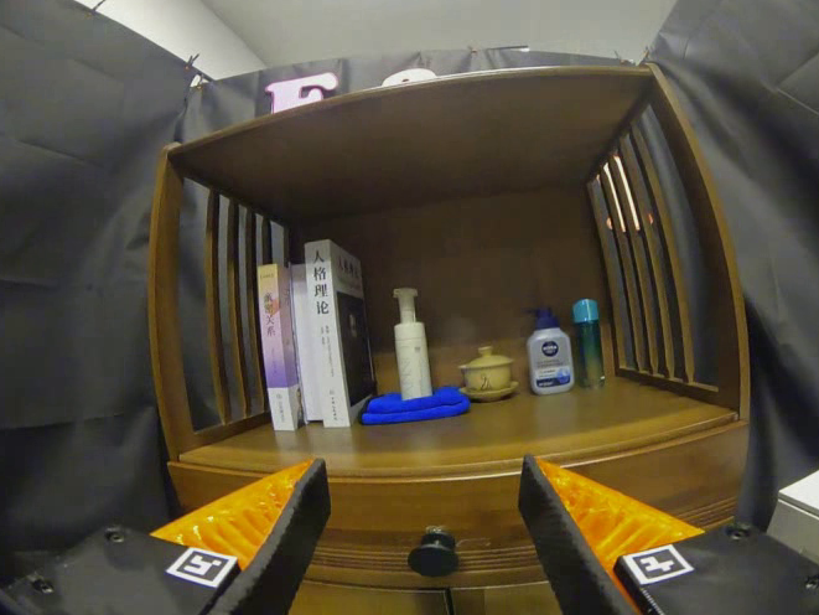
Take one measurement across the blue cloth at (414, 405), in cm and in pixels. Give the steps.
True size ≈ 12.7 cm
Opposite edges: (363, 411), (468, 399)
Size in pixels = sqrt((468 - 363)^2 + (411 - 399)^2) = 106 px
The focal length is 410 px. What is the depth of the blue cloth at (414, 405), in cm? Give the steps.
Distance from the camera = focal length * true size / size in pixels = 410 * 12.7 / 106 = 49.1 cm
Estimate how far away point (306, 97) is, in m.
1.000
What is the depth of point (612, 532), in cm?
8.4
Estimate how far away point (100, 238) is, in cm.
73.4
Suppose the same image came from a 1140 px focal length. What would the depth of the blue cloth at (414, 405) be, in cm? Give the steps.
Distance from the camera = focal length * true size / size in pixels = 1140 * 12.7 / 106 = 136.6 cm
